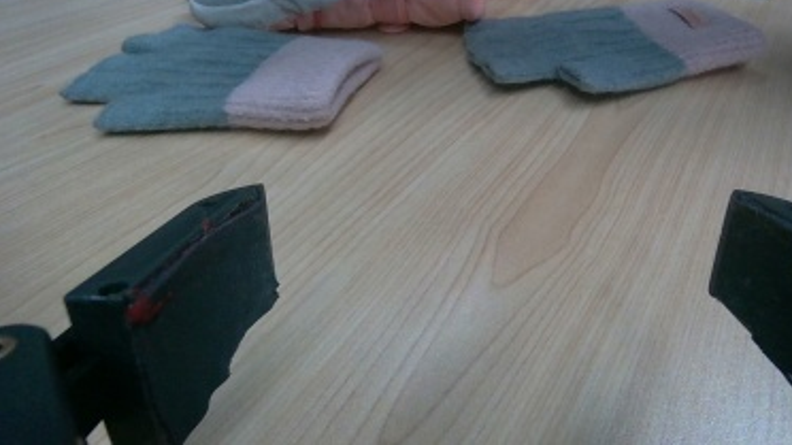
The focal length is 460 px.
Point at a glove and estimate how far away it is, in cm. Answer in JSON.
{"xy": [194, 77], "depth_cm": 24.0}
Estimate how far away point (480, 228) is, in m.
0.17
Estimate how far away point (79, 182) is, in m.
0.20
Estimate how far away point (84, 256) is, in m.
0.16
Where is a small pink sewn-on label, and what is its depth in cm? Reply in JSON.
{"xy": [693, 18], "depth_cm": 27.9}
